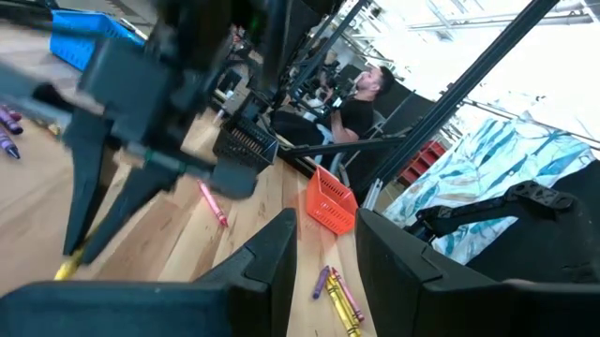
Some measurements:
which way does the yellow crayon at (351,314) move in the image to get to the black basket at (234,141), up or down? up
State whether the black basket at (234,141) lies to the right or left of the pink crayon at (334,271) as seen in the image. left
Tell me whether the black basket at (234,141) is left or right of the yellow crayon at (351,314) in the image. left
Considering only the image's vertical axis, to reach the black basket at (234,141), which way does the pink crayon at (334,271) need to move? up
